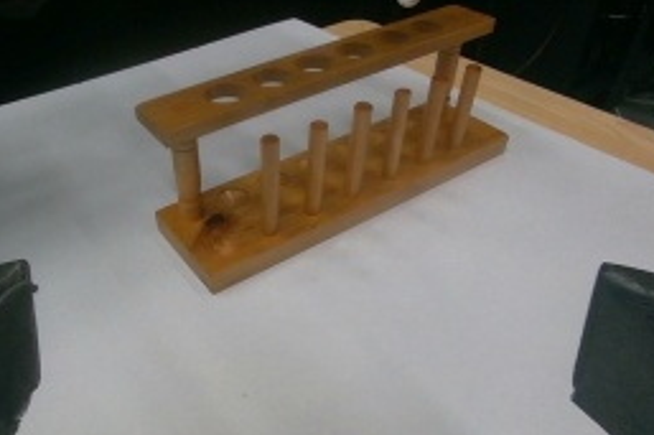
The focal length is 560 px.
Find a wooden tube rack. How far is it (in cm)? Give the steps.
Pixel: (235, 227)
Edge pixels: (303, 53), (357, 222)
Apparent size = √((357 - 303)² + (222 - 53)²) = 177 px
Actual size ≈ 10.4 cm
Distance from the camera = focal length · actual size / apparent size = 560 · 10.4 / 177 = 32.9 cm
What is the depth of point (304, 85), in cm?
29.4
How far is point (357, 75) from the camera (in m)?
0.31
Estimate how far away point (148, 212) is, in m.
0.35
